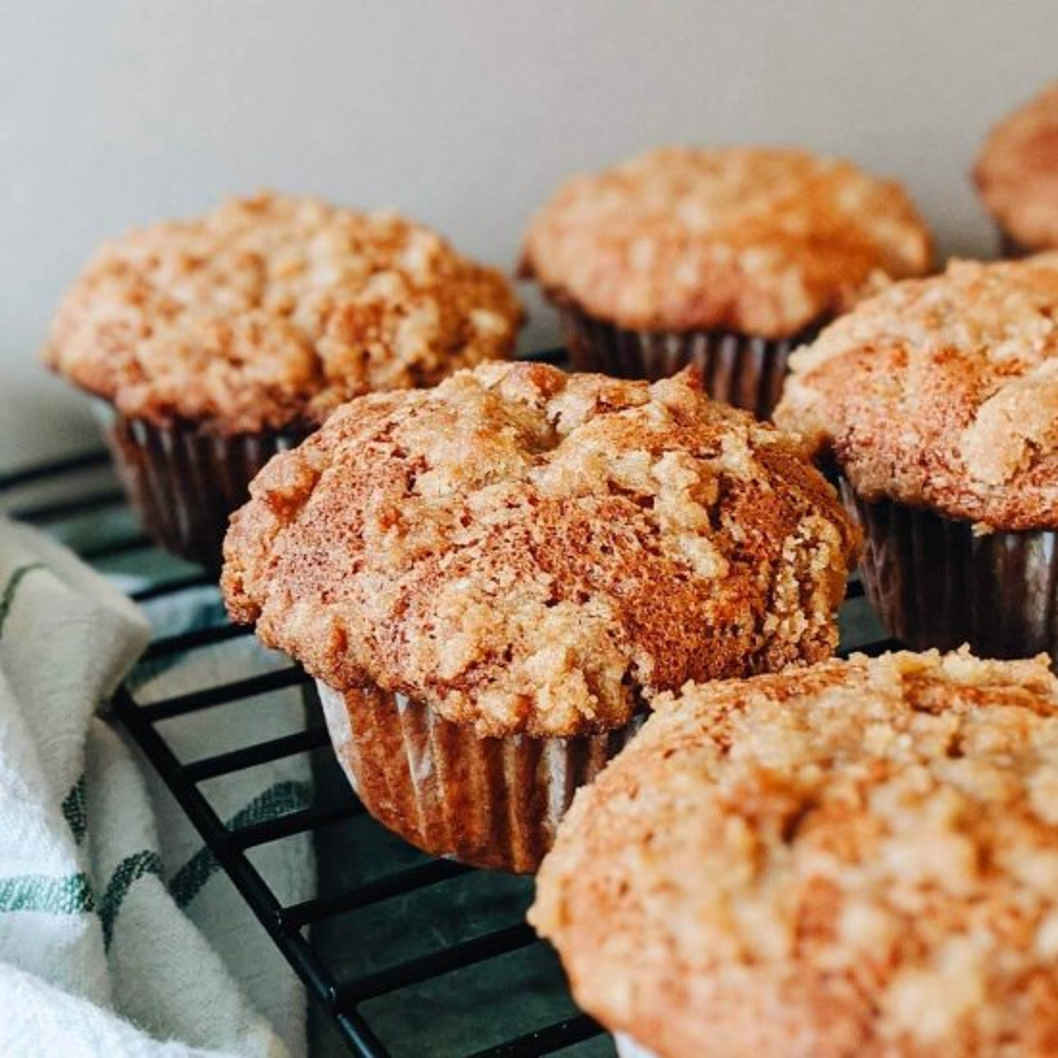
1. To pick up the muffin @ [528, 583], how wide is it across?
Around 7 cm.
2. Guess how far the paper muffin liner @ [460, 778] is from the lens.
Around 32 cm.
